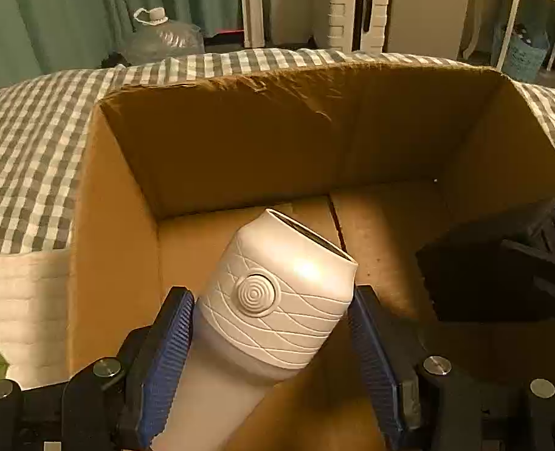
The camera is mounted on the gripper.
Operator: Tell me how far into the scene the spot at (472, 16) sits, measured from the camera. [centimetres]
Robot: The camera is 162.1 centimetres from the spot at (472, 16).
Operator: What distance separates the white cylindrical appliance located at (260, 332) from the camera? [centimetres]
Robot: That's 9.7 centimetres.
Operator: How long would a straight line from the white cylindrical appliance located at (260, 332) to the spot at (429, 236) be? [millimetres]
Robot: approx 182 millimetres
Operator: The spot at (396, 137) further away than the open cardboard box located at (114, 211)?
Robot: yep
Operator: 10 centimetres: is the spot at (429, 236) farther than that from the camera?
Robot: yep
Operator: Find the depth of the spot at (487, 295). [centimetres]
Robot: 12.5 centimetres.
